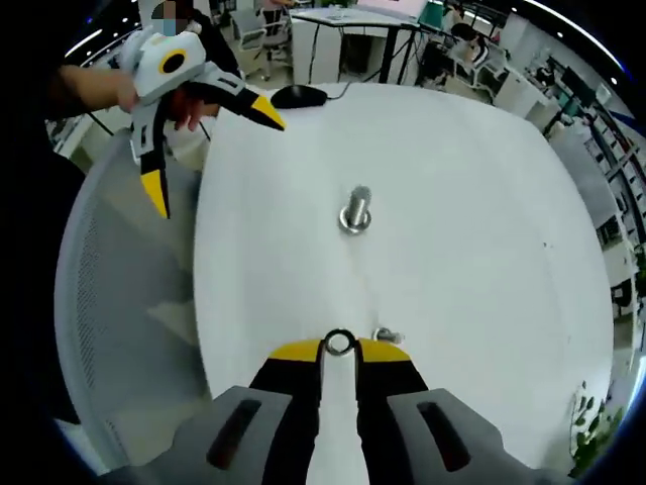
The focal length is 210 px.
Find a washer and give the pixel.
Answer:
[340, 345]

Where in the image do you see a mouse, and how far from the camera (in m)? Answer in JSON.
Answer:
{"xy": [300, 96], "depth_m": 0.338}

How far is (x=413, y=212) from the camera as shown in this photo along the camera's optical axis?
269 mm

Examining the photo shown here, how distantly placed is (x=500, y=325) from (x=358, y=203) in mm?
256

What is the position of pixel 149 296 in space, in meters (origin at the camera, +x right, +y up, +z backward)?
(-0.215, -0.059, -0.183)

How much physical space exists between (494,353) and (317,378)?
27.3 centimetres

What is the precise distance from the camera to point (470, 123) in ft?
1.241

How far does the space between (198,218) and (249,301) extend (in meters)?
0.143

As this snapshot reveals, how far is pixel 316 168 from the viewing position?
0.291 m

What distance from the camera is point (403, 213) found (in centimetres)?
26.8

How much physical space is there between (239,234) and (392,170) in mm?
232

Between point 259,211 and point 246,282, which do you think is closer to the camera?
point 246,282

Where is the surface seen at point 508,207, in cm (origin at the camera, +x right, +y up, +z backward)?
(32.4, 7.2, -28.6)

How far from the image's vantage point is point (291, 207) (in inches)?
10.44

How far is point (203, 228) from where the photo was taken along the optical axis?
251 mm

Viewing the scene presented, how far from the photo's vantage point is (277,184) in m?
0.279

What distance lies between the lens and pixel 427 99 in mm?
400

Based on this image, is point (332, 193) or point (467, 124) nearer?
point (332, 193)

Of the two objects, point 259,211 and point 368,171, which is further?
point 368,171
